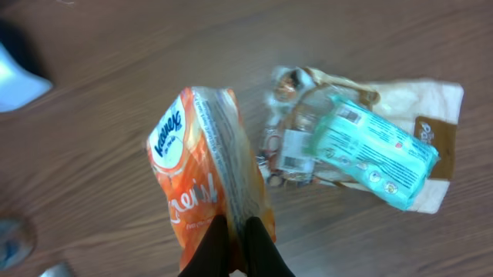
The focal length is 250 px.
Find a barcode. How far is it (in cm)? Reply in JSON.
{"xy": [347, 114], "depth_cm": 26.8}
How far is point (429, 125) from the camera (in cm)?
27.8
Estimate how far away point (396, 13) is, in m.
0.31
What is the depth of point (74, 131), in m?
0.36
